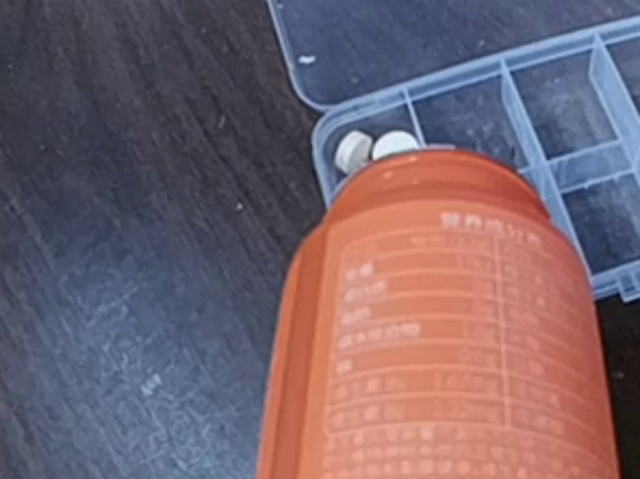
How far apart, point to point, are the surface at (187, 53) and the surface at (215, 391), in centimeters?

10.6

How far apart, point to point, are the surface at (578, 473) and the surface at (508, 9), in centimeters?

15.7

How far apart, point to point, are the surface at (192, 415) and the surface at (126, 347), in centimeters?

2.7

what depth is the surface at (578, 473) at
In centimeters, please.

7.6

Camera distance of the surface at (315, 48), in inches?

8.3

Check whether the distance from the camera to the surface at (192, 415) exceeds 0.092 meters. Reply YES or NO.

YES

